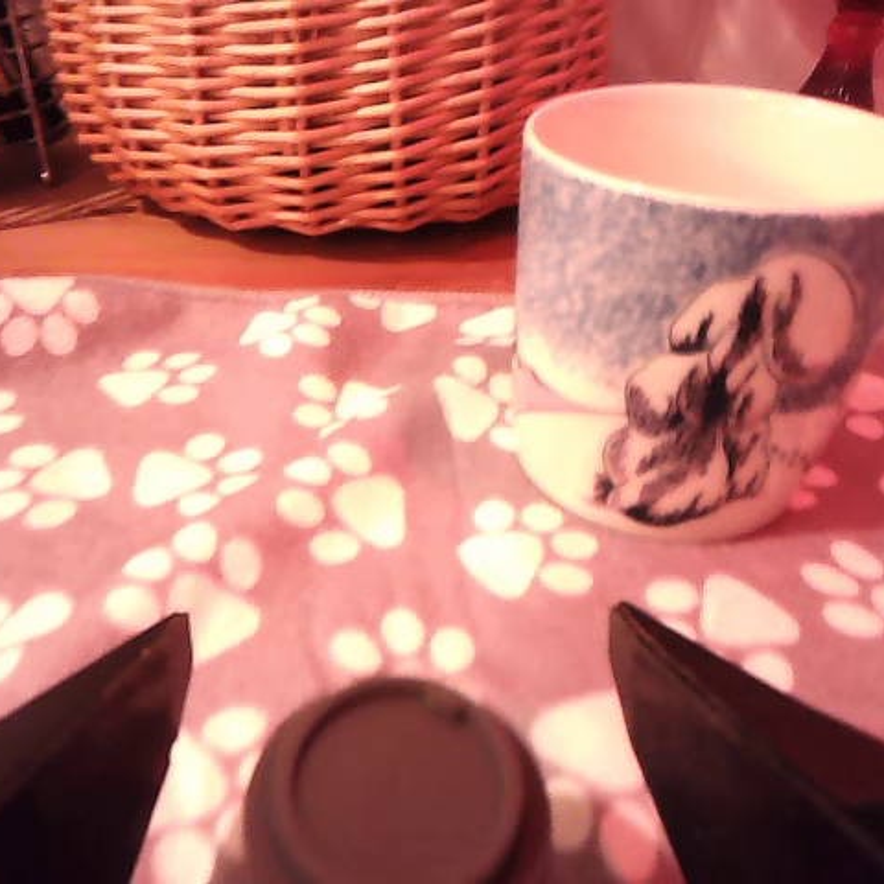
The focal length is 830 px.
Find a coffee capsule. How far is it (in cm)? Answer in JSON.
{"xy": [396, 789], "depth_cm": 9.7}
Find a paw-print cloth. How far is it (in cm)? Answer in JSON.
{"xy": [135, 481], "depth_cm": 20.6}
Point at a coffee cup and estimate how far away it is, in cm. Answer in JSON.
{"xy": [719, 293], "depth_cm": 15.0}
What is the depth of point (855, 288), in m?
0.150
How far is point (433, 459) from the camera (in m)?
0.212
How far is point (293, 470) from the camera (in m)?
0.206
